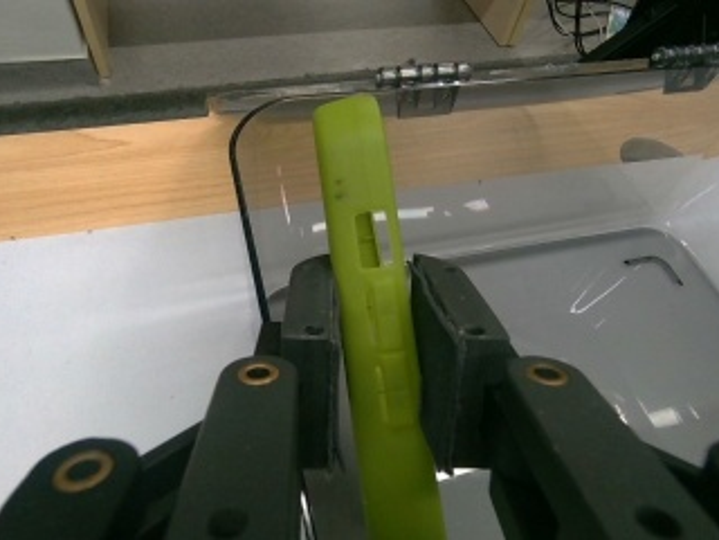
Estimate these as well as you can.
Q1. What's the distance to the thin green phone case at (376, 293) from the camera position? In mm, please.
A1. 93 millimetres.

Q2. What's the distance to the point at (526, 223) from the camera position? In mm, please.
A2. 256 millimetres.

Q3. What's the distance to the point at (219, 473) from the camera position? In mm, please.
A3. 52 millimetres.

